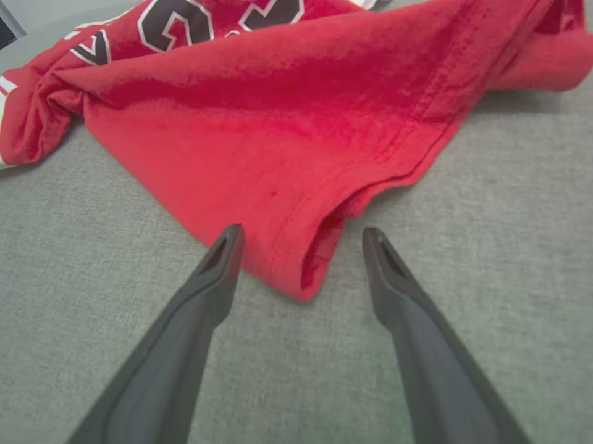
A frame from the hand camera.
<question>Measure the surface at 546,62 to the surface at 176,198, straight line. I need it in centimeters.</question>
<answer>~16.0 cm</answer>
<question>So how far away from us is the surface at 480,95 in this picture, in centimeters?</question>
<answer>11.7 cm or so.</answer>
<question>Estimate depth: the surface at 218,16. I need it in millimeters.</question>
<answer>Roughly 185 mm.</answer>
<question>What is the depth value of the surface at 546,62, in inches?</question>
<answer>4.2 in or so.</answer>
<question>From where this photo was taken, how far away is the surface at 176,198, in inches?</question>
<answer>I'd say 5.5 in.</answer>
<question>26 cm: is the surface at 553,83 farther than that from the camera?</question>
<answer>no</answer>
